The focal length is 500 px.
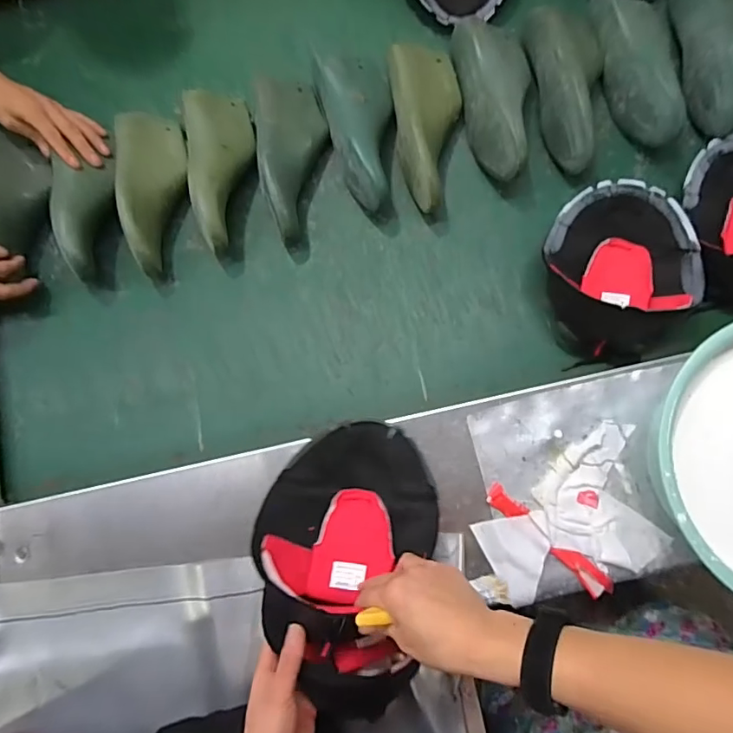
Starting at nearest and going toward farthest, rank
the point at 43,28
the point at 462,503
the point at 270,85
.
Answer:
the point at 462,503, the point at 270,85, the point at 43,28

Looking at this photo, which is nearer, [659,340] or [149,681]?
[149,681]

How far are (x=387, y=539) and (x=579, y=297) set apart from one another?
14.12 inches

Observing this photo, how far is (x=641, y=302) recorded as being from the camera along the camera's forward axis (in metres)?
0.63

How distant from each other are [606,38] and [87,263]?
2.549ft

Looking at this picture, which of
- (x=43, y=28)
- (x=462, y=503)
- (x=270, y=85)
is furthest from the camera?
(x=43, y=28)

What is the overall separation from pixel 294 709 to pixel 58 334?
1.899ft

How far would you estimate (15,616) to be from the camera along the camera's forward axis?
0.63 metres

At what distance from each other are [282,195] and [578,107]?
1.305ft

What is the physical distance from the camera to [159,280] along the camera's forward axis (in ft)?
2.42

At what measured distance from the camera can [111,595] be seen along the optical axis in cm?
61.7

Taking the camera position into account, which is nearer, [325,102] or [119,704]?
[119,704]

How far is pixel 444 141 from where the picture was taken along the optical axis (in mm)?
698

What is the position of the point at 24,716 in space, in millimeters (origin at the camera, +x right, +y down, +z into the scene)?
(-395, 406, 608)

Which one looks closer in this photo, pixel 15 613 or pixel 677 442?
pixel 677 442

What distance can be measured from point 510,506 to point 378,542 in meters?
0.18

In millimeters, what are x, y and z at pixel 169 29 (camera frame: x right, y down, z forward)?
(-312, -535, 815)

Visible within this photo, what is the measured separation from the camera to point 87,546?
2.154 feet

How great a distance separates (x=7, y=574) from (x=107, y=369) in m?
0.28

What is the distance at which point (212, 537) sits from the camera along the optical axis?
645mm

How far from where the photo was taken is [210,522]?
25.38 inches

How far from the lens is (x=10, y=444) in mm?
688

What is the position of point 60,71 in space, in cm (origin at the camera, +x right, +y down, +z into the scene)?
(-47.2, -45.7, 80.2)
